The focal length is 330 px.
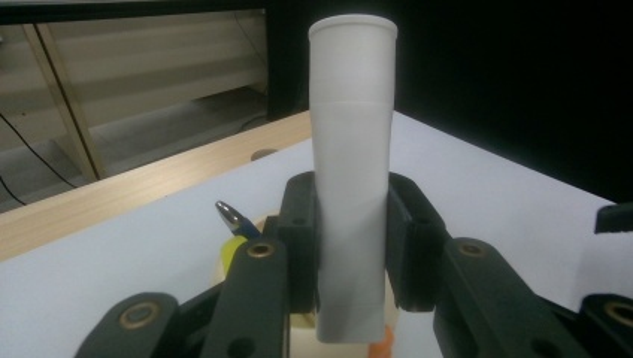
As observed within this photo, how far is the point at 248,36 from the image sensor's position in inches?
64.45

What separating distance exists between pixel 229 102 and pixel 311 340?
212.8cm

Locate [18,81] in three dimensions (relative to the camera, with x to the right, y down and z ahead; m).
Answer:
(-0.973, -0.320, 1.050)

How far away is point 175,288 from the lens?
260 mm

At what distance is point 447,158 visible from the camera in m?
0.458

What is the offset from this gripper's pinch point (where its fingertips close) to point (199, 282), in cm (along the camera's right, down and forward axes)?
(-10.7, 7.8, 15.3)

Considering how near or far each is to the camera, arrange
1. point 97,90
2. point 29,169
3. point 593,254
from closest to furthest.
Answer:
point 593,254, point 97,90, point 29,169

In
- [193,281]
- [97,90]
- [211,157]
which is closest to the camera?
[193,281]

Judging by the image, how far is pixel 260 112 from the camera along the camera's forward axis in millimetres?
2025

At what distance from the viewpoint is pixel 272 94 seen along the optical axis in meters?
1.639

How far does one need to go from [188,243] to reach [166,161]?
0.592ft

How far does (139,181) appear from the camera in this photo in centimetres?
39.8

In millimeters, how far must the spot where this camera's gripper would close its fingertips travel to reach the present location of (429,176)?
334

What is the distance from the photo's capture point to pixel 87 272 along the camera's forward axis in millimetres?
265

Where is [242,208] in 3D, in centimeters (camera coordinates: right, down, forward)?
(-7.8, 3.0, 34.2)

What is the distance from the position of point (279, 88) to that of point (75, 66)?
0.811 meters

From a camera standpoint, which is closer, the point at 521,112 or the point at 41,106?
the point at 521,112

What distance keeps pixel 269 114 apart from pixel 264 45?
1.246 ft

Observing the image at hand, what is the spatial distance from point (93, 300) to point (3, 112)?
47.84 inches

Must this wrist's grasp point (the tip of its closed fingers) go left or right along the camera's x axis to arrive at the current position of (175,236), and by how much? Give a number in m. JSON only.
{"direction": "left", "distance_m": 0.142}

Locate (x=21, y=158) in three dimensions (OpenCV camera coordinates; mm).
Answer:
(-1307, -90, 1423)

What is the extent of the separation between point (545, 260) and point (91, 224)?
461 mm

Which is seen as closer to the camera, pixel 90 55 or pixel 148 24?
pixel 90 55

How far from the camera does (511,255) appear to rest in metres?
0.318

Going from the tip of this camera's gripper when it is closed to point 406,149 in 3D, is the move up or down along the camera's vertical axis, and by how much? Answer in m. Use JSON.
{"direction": "up", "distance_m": 0.050}

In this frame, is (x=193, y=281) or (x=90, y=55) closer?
(x=193, y=281)

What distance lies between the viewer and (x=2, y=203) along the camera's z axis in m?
1.205
